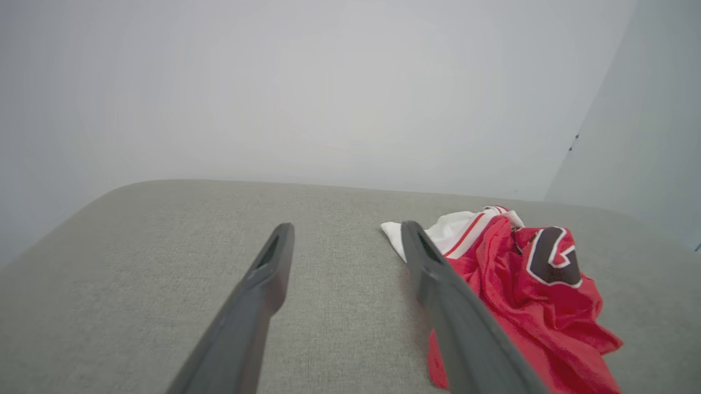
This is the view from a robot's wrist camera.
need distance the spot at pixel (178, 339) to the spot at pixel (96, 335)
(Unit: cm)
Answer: 6.7 cm.
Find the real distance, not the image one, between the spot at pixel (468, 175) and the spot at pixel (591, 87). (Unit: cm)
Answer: 37.3 cm.
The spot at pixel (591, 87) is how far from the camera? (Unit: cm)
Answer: 64.4 cm.
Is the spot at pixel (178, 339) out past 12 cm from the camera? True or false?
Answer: True.
